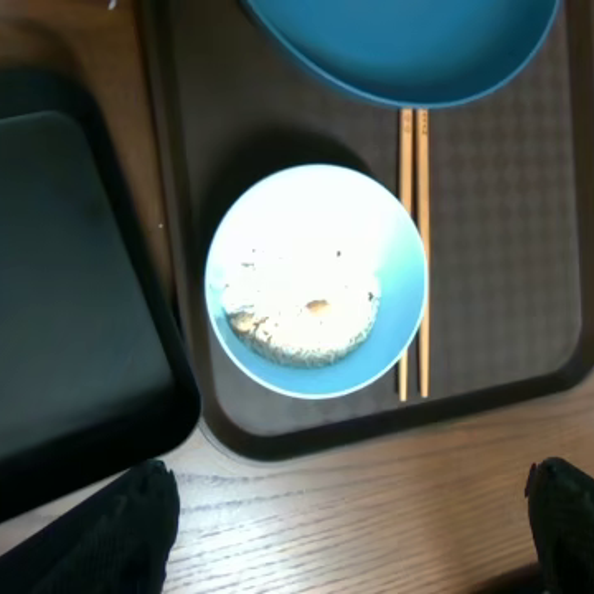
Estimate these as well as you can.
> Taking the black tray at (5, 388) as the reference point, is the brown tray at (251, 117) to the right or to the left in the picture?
Right.
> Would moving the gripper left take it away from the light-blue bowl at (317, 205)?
No.
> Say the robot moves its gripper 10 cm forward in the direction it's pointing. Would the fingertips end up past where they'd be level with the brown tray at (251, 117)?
No.
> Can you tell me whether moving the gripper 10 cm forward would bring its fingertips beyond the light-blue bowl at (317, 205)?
No.
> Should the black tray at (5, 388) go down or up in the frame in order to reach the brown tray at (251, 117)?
Up.
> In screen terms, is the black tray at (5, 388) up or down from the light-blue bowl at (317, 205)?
Down.
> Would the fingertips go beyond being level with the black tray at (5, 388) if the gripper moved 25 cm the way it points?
Yes.
